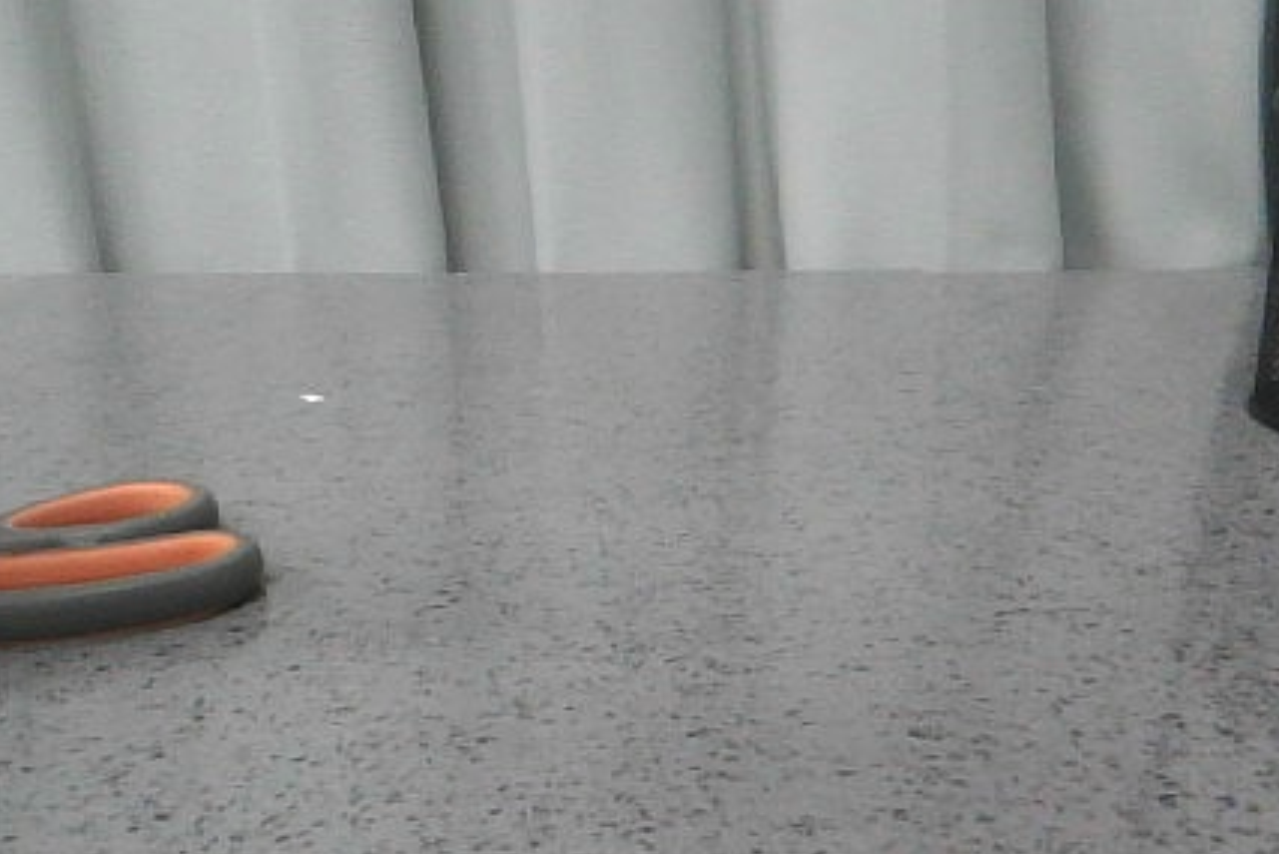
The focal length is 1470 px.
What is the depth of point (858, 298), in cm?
68.1
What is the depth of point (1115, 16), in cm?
68.0
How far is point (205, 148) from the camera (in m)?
0.694
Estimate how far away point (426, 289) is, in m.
0.679
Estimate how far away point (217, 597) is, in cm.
32.6
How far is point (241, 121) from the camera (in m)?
0.691
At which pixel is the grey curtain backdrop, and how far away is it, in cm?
(286, 85), 63.9 cm
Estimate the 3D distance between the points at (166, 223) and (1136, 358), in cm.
47.6
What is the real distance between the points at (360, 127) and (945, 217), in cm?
26.1
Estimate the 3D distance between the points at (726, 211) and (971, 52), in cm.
12.8
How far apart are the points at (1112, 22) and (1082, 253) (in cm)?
10.5
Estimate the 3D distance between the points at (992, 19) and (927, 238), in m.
0.095
